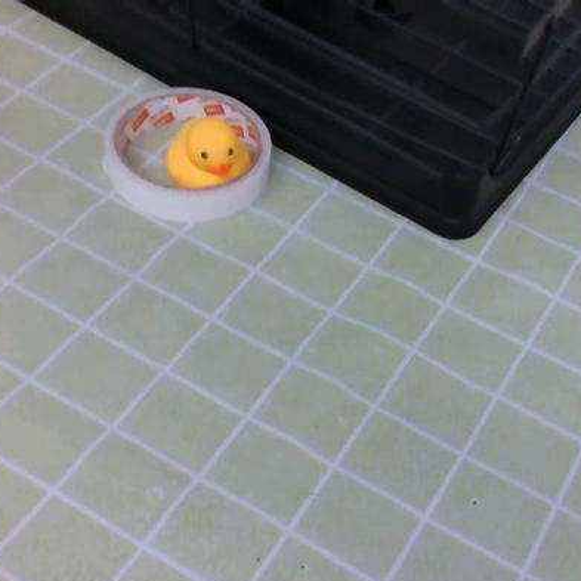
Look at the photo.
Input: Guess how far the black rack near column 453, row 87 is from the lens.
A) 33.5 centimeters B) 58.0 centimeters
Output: B
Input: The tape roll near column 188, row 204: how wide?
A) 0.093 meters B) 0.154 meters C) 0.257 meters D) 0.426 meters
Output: A
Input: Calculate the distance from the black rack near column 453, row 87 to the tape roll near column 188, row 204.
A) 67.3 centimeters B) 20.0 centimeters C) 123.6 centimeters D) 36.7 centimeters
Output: B
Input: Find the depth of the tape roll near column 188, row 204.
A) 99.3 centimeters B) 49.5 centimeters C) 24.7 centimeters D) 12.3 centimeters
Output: B
